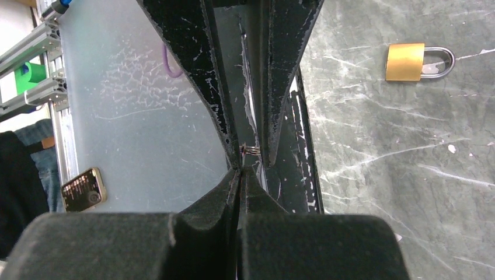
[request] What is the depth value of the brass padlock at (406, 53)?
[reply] Its depth is about 246 millimeters.
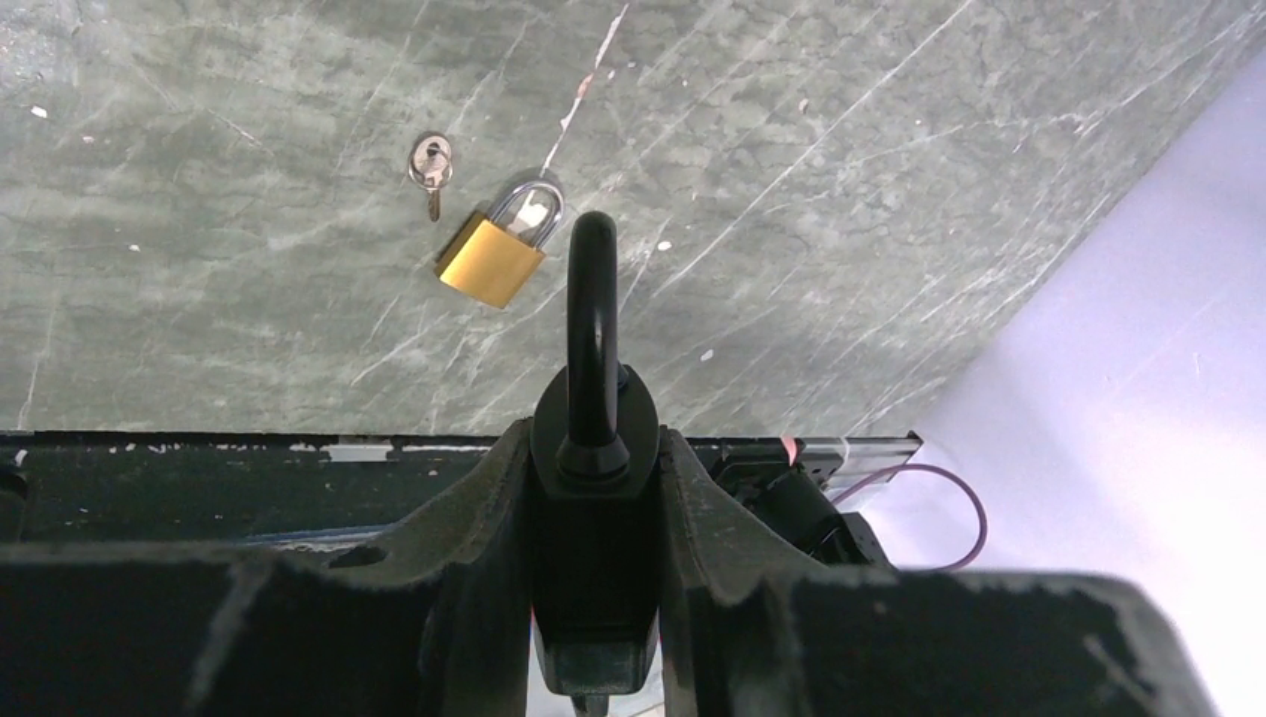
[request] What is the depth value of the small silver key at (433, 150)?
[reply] Its depth is about 230 millimeters.
